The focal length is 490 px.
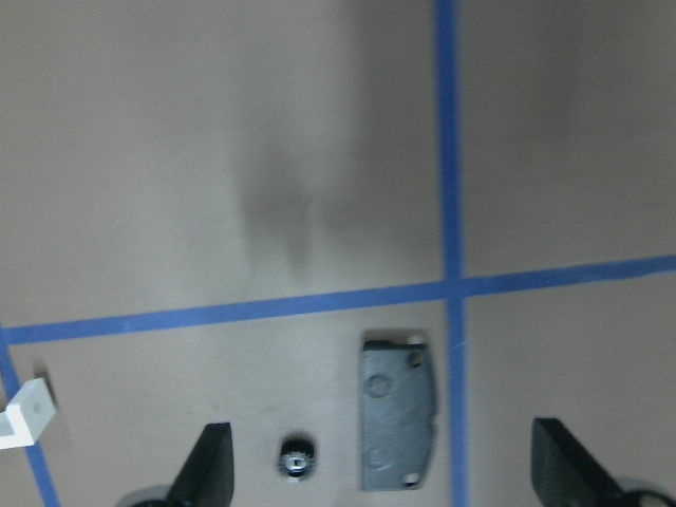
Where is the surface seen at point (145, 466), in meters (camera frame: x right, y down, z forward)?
(-0.112, 0.121, 0.281)

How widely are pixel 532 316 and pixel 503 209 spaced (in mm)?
60

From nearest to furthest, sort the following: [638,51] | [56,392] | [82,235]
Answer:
[638,51]
[82,235]
[56,392]

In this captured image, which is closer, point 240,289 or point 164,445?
point 240,289

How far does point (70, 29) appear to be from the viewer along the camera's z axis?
0.703 feet

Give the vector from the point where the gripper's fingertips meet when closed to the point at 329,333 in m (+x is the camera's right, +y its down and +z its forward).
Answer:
(-0.019, -0.017, 0.097)

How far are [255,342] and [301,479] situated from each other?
3.37 inches

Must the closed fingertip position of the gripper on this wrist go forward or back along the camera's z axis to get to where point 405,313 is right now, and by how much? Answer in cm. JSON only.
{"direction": "forward", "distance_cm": 9.3}

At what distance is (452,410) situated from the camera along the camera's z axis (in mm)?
270

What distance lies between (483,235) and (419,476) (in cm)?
13.9

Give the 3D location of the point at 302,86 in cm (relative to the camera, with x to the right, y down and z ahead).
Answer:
(-1.7, -7.7, 22.1)

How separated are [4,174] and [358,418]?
21.7 cm

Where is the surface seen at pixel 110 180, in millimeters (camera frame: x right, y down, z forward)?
(-110, -36, 234)

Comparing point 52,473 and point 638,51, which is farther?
point 52,473

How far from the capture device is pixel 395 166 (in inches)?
9.12

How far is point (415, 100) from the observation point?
0.732 ft

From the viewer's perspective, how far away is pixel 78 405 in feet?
0.883

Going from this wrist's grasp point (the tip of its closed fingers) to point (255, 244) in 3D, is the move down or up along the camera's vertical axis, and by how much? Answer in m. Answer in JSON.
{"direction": "up", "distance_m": 0.063}

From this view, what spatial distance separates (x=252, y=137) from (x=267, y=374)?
0.124 meters

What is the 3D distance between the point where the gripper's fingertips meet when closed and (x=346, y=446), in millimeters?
128

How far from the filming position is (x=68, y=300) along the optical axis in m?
0.252

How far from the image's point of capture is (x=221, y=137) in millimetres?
228

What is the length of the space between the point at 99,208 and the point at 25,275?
0.179 feet

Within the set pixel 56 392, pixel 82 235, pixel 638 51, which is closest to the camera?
pixel 638 51

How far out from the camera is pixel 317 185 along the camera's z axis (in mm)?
234

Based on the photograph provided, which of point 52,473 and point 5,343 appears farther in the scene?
point 52,473

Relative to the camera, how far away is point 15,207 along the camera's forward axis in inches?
9.36
